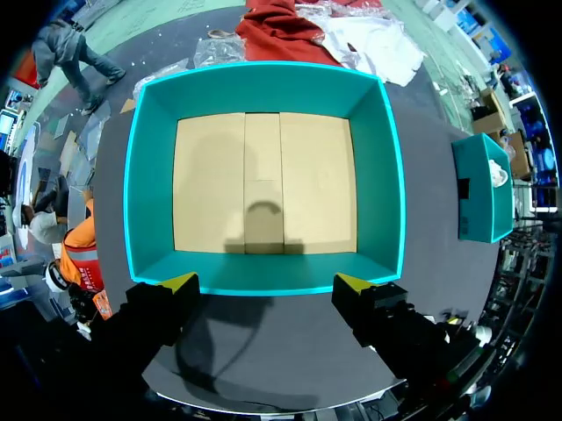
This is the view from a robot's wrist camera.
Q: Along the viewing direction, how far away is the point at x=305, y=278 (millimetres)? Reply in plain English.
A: The point at x=305, y=278 lies at roughly 223 mm from the camera.
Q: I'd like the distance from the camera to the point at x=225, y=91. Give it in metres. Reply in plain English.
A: The point at x=225, y=91 appears at a camera distance of 0.250 m.
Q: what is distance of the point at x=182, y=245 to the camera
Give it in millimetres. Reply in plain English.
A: The camera sees the point at x=182, y=245 at a depth of 322 mm.
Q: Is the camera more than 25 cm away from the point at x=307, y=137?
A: yes
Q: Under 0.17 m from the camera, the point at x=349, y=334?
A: no
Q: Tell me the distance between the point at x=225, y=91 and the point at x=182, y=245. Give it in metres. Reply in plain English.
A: The actual distance between the point at x=225, y=91 and the point at x=182, y=245 is close to 0.285 m.
